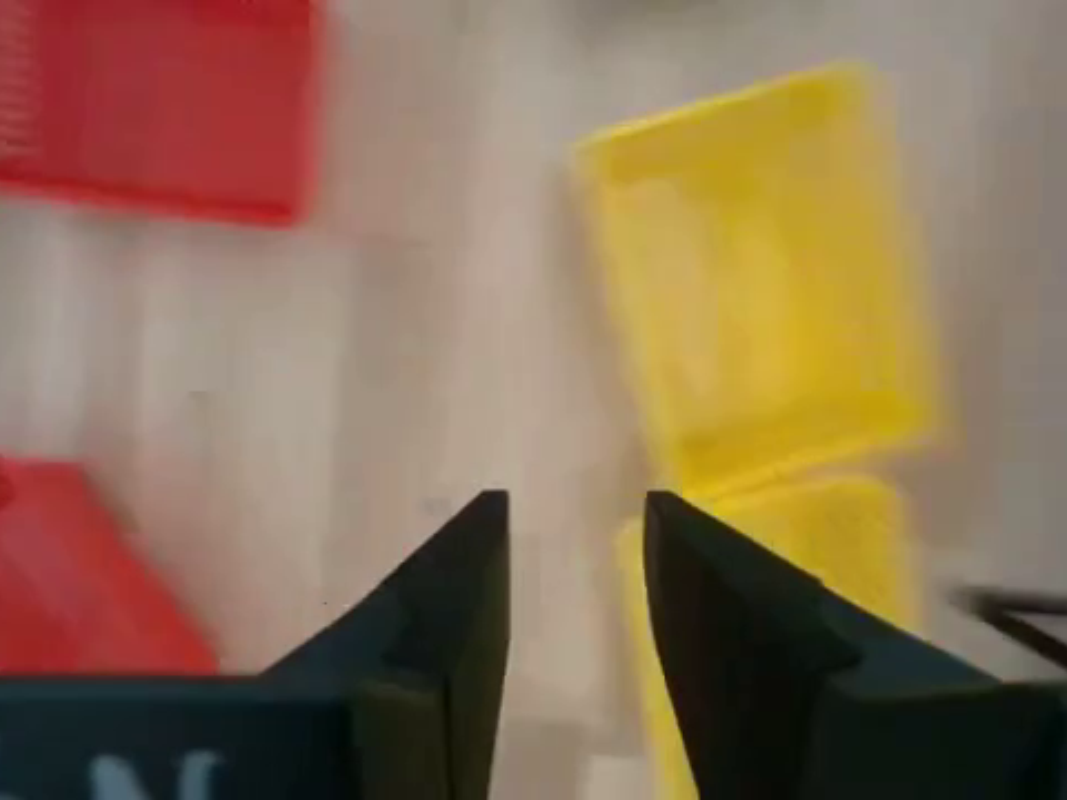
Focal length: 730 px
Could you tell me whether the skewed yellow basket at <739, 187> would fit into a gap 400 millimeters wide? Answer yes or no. Yes.
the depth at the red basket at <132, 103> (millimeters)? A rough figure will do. 314
